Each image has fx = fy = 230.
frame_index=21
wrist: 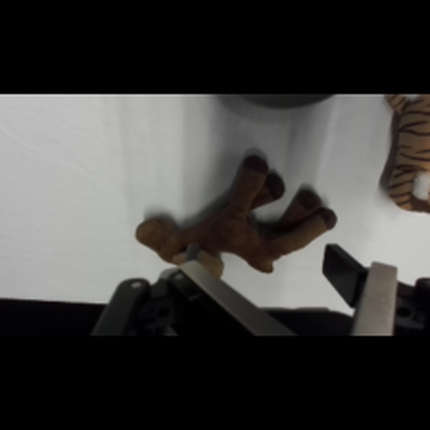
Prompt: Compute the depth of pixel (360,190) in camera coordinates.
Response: That's 303 mm.

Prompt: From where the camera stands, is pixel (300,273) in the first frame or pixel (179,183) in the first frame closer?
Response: Pixel (179,183) in the first frame is in front.

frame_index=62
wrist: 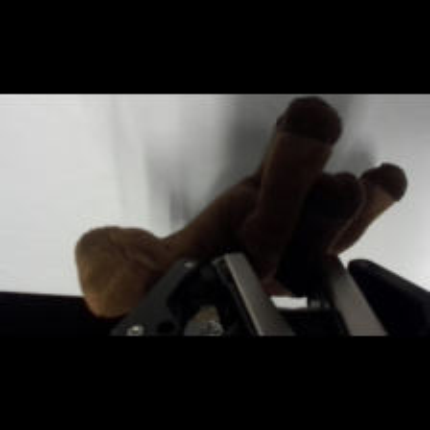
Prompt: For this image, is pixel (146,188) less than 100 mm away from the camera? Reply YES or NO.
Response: NO

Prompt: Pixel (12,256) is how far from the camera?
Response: 281 mm or so.

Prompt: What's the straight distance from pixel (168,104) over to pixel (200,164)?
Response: ~59 mm

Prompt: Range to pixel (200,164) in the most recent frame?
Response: It's about 224 mm away.

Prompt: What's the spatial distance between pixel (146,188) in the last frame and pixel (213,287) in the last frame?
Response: 159 mm or so.

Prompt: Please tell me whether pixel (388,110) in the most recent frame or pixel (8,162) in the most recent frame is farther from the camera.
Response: Pixel (8,162) in the most recent frame is further.

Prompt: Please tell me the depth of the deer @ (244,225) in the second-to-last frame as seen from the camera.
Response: Depth: 287 mm.

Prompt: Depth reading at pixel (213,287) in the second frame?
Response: 108 mm.

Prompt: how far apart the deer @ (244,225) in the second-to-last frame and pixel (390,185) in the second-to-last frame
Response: About 178 mm, straight-line.

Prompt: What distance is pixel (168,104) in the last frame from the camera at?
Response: 205 mm from the camera.

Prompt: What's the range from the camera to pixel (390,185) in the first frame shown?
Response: It's 275 mm away.

